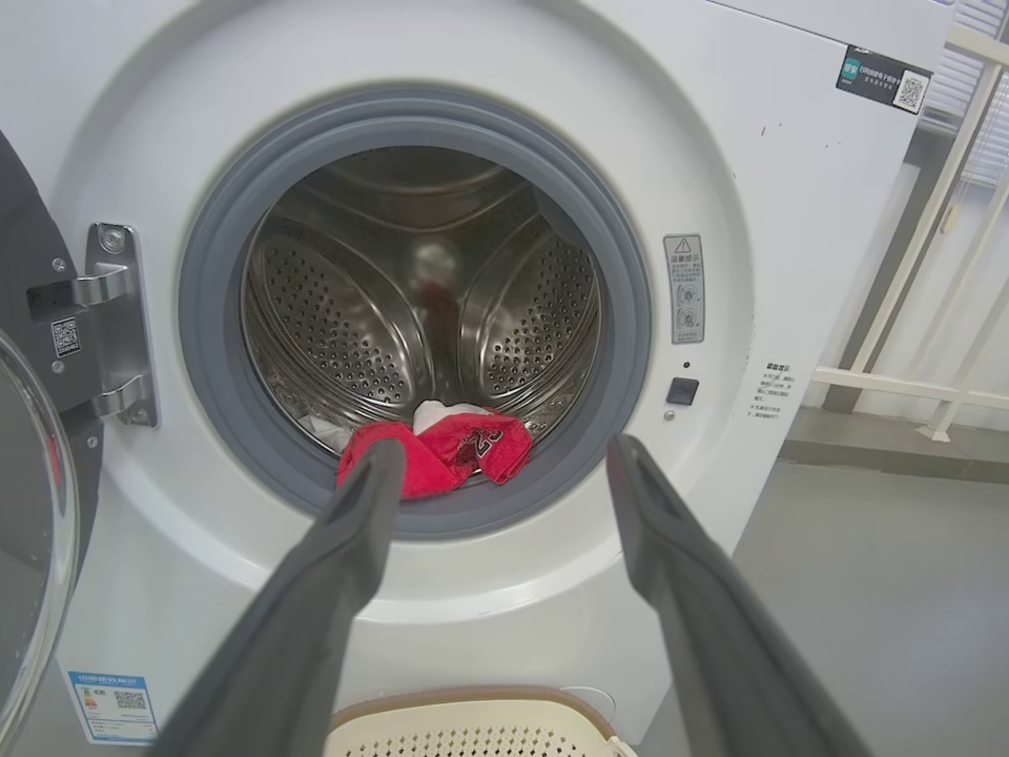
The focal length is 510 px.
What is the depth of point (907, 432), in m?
1.58
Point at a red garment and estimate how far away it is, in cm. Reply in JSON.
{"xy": [473, 440], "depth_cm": 49.2}
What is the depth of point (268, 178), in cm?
30.6
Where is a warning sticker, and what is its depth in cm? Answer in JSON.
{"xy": [112, 702], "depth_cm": 46.1}
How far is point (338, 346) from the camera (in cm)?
73.6
